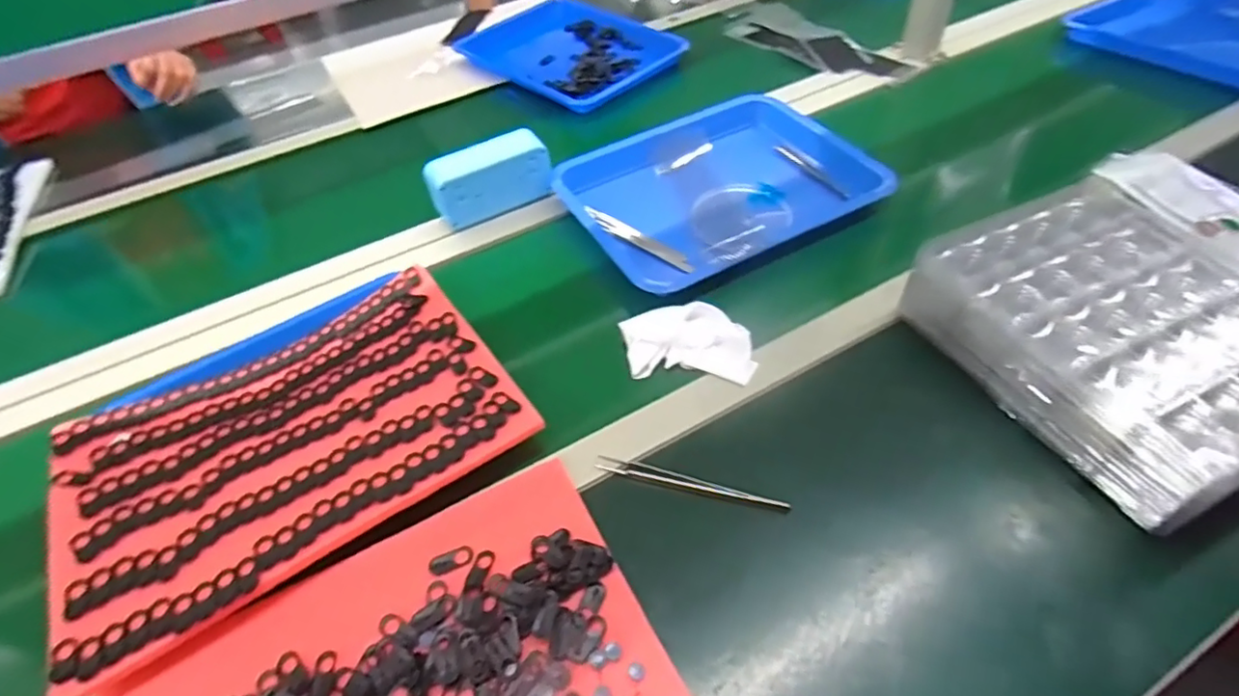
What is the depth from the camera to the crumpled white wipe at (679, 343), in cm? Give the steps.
Edge pixels: (622, 337), (752, 344)
True size across the line of sight ≈ 11.9 cm
Size in the image = √((752 − 622)² + (344 − 337)²) = 130 px
Focal length ≈ 610 px
Distance from the camera = focal length × true size / size in the image = 610 × 11.9 / 130 = 55.8 cm
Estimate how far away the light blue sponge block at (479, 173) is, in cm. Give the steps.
Edge pixels: (431, 200), (550, 155)
True size across the line of sight ≈ 15.1 cm
Size in the image = √((550 − 431)² + (200 − 155)²) = 127 px
Distance from the camera = focal length × true size / size in the image = 610 × 15.1 / 127 = 72.5 cm
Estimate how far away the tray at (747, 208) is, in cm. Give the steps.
Edge pixels: (553, 177), (897, 184)
True size across the line of sight ≈ 40.8 cm
Size in the image = √((897 − 553)² + (184 − 177)²) = 344 px
Distance from the camera = focal length × true size / size in the image = 610 × 40.8 / 344 = 72.3 cm
